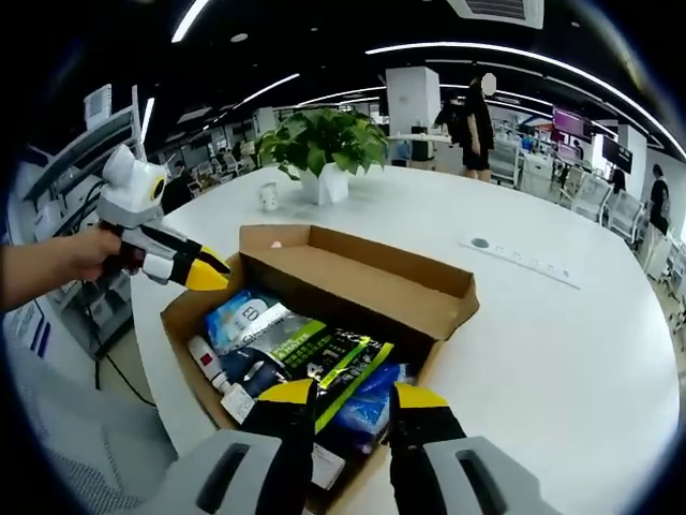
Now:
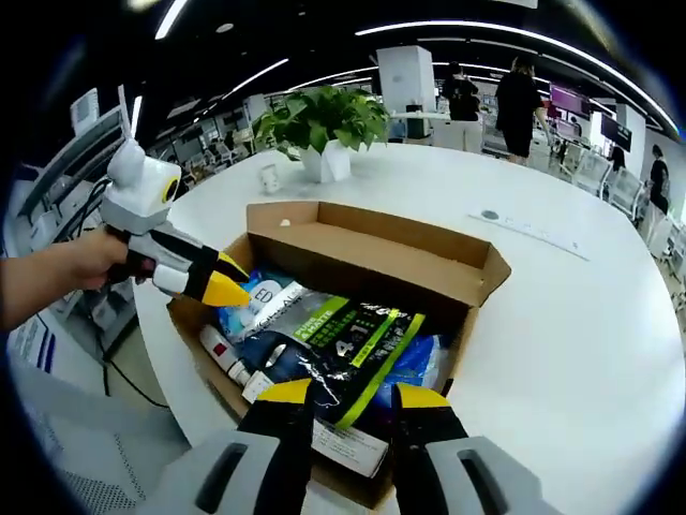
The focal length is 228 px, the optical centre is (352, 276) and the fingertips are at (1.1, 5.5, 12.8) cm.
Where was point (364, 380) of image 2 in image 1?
[328, 401]
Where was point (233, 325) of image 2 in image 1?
[220, 338]
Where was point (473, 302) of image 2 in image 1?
[439, 335]
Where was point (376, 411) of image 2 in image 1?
[335, 430]
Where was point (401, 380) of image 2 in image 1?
[364, 403]
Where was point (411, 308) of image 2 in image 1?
[381, 337]
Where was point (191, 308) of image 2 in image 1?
[182, 318]
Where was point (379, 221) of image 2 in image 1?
[367, 248]
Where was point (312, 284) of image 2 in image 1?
[295, 307]
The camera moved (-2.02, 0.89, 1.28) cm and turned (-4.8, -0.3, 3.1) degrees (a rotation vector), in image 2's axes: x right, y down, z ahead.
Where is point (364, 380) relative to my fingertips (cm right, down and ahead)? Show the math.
Same point in image 1: (328, 401)
Lens distortion: too large to triangulate
Depth ≈ 14.4 cm
Right of the camera ≈ 0.8 cm
Down from the camera ≈ 7.0 cm
Offset = (right, down, depth) - fingertips = (0.8, 7.0, 14.4) - (1.1, 5.5, 12.8) = (-0.3, 1.5, 1.6) cm
Would the fingertips close on that exact spot? no
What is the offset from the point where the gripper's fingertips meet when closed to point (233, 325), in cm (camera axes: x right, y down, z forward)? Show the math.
Same point in image 1: (220, 338)
Lens distortion: too large to triangulate
Depth ≈ 25.5 cm
Right of the camera ≈ -15.1 cm
Down from the camera ≈ 6.2 cm
Offset = (right, down, depth) - fingertips = (-15.1, 6.2, 25.5) - (1.1, 5.5, 12.8) = (-16.2, 0.7, 12.7) cm
Would the fingertips close on that exact spot? no
